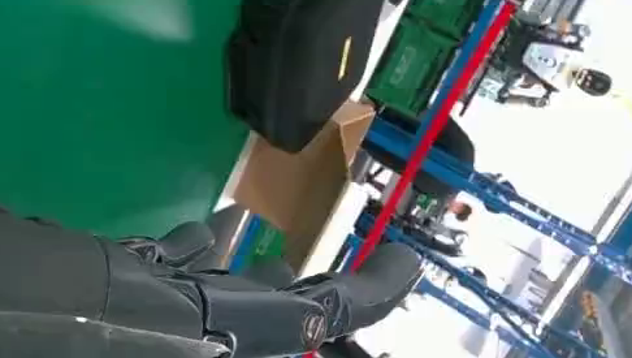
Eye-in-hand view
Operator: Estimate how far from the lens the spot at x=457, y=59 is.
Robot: approximately 241.1 centimeters
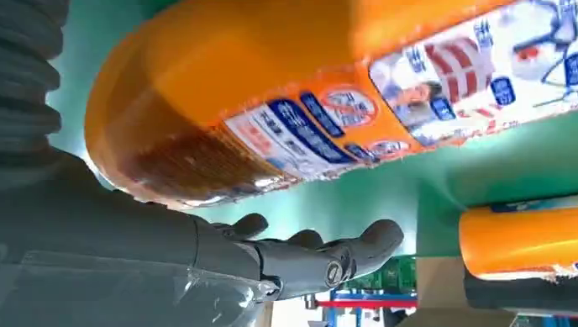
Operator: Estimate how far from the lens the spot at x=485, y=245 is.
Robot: approximately 36.0 centimeters
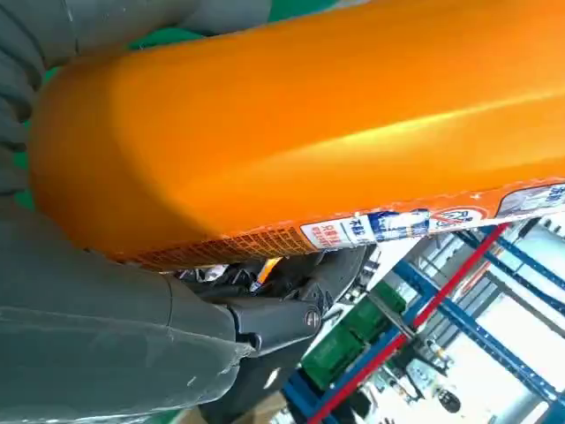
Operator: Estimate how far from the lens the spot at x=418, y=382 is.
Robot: approximately 352.7 centimeters
